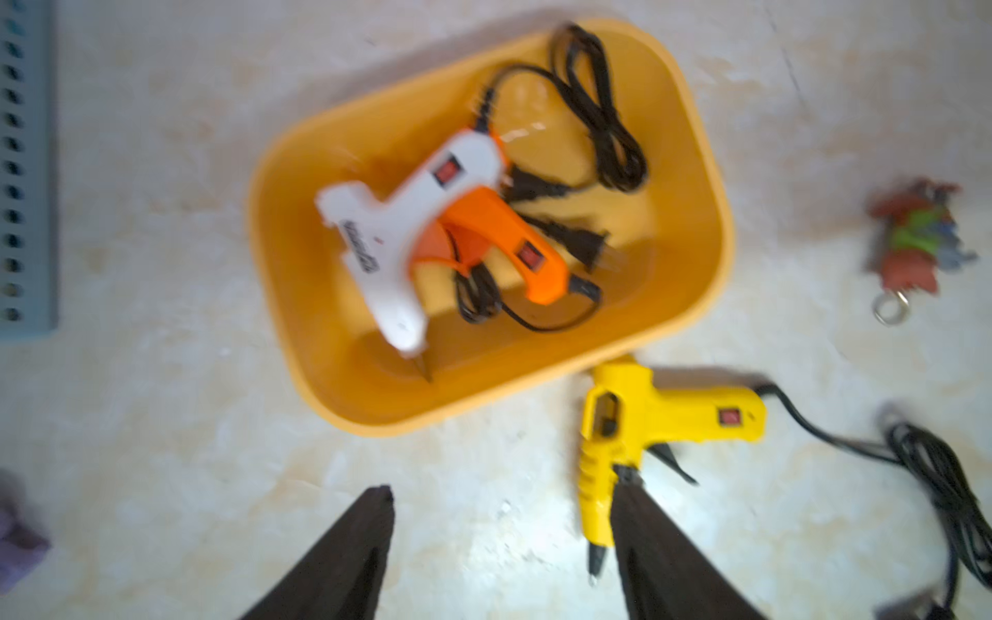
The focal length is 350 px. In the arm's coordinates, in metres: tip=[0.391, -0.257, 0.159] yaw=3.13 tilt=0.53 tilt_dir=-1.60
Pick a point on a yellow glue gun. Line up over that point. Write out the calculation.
Yellow glue gun: pixel (635, 416)
Spot straight below the gripper: (498, 397)
Offset right in the picture ≈ 0.085 m
Offset up in the picture ≈ -0.008 m
Picture right, in the arm's axes = (cos(yaw), sin(yaw)) = (cos(3.13), sin(3.13)) = (-1.000, 0.012)
Picture up, in the arm's axes = (-sin(yaw), cos(yaw)) = (-0.012, -1.000)
Move = offset right * picture right + offset up * picture up = 0.085 * (-1.000, 0.012) + (-0.008) * (-0.012, -1.000) = (-0.085, 0.009) m
New position = tip + move = (0.391, -0.257) + (-0.085, 0.009) = (0.306, -0.248) m
Distance to move = sqrt((-0.085)^2 + 0.009^2) = 0.085 m
Lined up before moving (within 0.02 m)? 0.085 >= 0.02, so no
